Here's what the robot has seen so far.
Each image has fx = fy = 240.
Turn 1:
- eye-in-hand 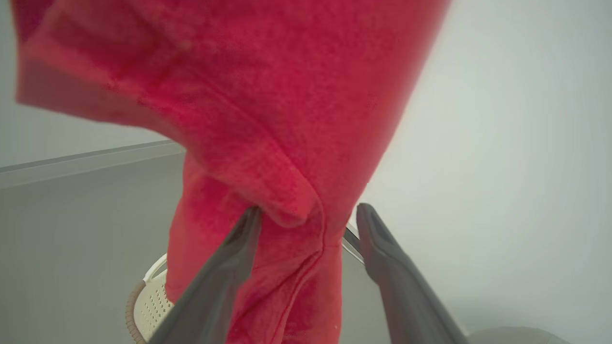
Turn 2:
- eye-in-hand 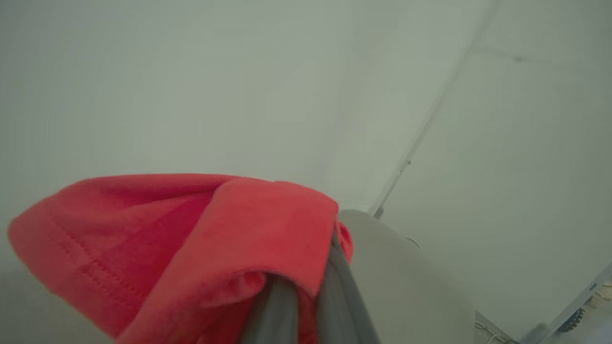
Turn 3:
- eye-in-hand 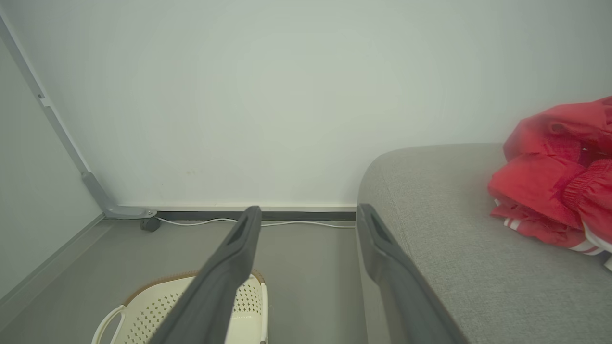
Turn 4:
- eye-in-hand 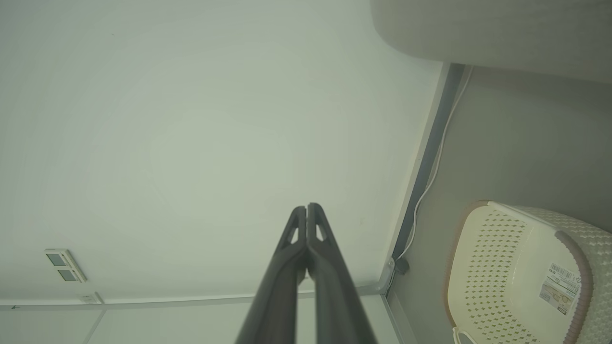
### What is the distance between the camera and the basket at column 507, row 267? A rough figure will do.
The range from the camera to the basket at column 507, row 267 is 488 millimetres.

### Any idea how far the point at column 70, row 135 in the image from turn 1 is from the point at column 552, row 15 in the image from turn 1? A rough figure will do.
The straight-line distance between the point at column 70, row 135 in the image from turn 1 and the point at column 552, row 15 in the image from turn 1 is 1047 millimetres.

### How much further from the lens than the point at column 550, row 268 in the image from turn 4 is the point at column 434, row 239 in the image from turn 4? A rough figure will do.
Taking the point at column 550, row 268 in the image from turn 4 as the reference, the point at column 434, row 239 in the image from turn 4 is farther away by 373 millimetres.

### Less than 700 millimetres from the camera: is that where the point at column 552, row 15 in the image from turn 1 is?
yes

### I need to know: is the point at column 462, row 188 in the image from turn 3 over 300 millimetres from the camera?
yes

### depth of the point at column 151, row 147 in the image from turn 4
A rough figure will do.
Looking through the camera, the point at column 151, row 147 in the image from turn 4 is about 688 millimetres away.

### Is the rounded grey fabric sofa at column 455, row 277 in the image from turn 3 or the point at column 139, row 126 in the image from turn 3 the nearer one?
Looking at the rounded grey fabric sofa at column 455, row 277 in the image from turn 3 and the point at column 139, row 126 in the image from turn 3, the camera sits closer to the rounded grey fabric sofa at column 455, row 277 in the image from turn 3.

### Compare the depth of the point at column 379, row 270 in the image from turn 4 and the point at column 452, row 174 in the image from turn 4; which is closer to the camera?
The point at column 379, row 270 in the image from turn 4 and the point at column 452, row 174 in the image from turn 4 differ in depth, and the closer of them is the point at column 452, row 174 in the image from turn 4.

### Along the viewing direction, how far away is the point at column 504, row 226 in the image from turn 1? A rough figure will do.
The range from the camera to the point at column 504, row 226 in the image from turn 1 is 488 millimetres.

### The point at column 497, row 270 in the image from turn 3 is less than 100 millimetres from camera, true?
no

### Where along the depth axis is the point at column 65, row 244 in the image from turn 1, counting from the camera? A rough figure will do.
Relative to the camera, the point at column 65, row 244 in the image from turn 1 sits at a depth of 514 millimetres.

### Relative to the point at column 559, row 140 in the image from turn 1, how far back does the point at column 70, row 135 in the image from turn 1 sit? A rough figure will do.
The point at column 70, row 135 in the image from turn 1 is farther from the camera than the point at column 559, row 140 in the image from turn 1 by 180 millimetres.

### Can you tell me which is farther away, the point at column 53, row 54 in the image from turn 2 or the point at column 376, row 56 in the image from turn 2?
Out of the point at column 53, row 54 in the image from turn 2 and the point at column 376, row 56 in the image from turn 2, the one further from the camera is the point at column 376, row 56 in the image from turn 2.

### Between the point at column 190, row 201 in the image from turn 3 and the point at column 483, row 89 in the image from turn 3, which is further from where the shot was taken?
For the point at column 483, row 89 in the image from turn 3 versus the point at column 190, row 201 in the image from turn 3, the deeper object is the point at column 190, row 201 in the image from turn 3.

